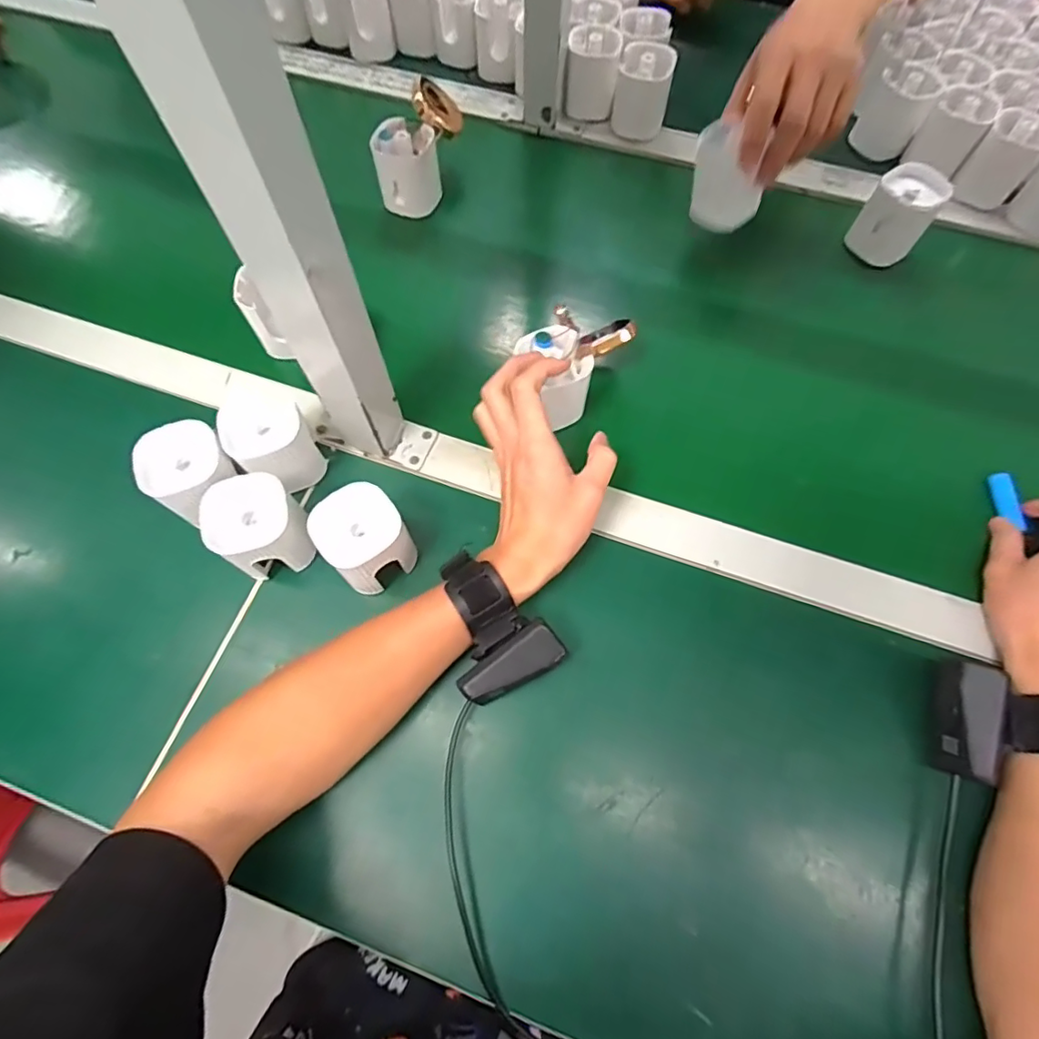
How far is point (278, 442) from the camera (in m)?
0.37
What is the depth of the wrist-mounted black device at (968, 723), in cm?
34.8
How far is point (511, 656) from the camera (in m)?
0.34
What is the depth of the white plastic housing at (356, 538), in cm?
38.5
